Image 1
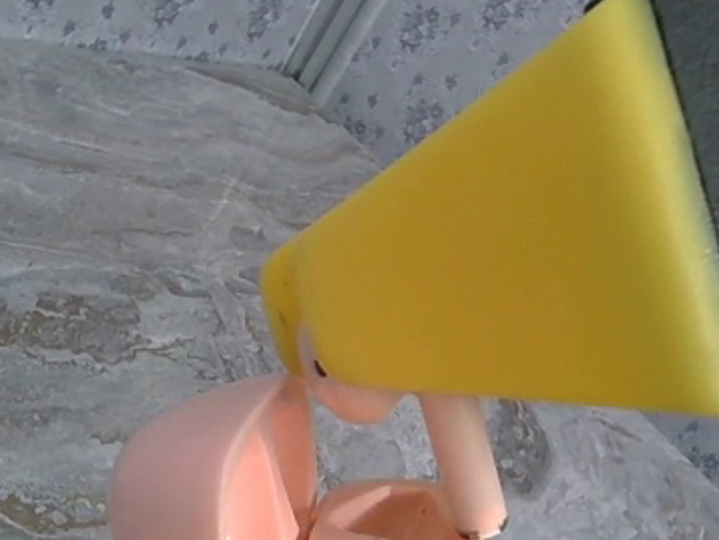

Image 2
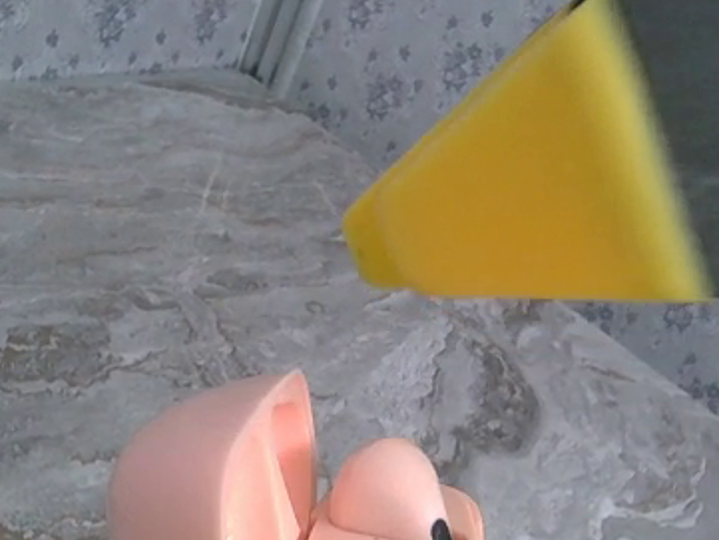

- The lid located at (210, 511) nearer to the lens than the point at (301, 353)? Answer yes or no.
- Yes
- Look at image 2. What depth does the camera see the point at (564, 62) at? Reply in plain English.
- Looks like 0.085 m.
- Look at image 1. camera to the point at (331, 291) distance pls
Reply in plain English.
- The point at (331, 291) sits about 0.075 m away.
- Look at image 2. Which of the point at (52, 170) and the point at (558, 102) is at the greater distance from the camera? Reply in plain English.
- The farther one is the point at (52, 170).
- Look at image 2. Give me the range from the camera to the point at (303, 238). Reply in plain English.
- Approximately 0.559 m.
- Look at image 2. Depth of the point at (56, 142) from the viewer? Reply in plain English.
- Looks like 0.524 m.
